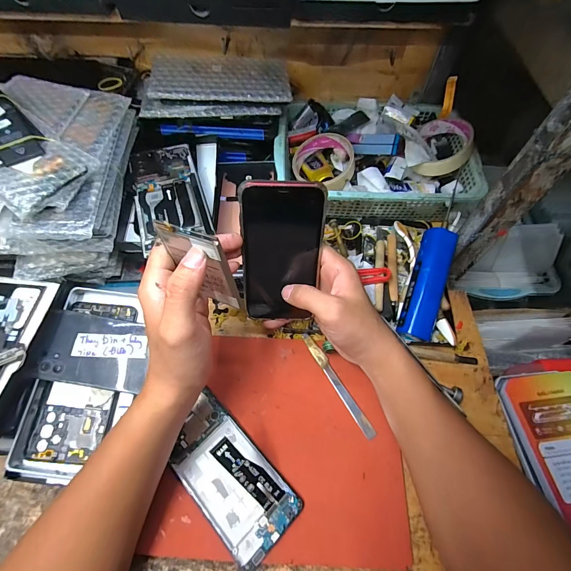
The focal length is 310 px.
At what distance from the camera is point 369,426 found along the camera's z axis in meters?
0.324

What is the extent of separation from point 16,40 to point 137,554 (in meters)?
0.605

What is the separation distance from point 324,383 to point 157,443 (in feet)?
0.576

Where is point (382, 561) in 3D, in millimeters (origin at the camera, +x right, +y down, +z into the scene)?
(85, 241, 274)

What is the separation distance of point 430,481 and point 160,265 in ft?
0.942

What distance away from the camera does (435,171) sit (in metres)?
0.433

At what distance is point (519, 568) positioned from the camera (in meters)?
0.220

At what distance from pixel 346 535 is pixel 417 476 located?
0.084 metres

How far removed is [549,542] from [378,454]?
5.17 inches

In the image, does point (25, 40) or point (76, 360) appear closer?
point (76, 360)

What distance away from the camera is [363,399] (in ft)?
1.107

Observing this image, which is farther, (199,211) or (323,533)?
(199,211)

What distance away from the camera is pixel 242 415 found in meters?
0.329

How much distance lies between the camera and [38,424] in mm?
310

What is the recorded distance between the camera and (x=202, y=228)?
338mm

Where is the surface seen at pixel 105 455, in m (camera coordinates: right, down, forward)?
(-0.136, 0.128, 0.237)

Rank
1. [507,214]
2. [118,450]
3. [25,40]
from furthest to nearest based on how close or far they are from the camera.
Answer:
[25,40]
[507,214]
[118,450]

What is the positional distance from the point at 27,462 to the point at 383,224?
1.594 feet

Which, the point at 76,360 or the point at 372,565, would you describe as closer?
the point at 372,565

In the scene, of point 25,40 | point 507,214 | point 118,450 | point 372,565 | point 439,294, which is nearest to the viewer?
point 118,450

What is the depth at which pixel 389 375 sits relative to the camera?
0.288 metres

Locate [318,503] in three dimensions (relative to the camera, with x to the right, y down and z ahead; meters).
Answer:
(0.031, 0.203, 0.293)

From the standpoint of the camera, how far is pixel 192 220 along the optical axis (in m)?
0.340
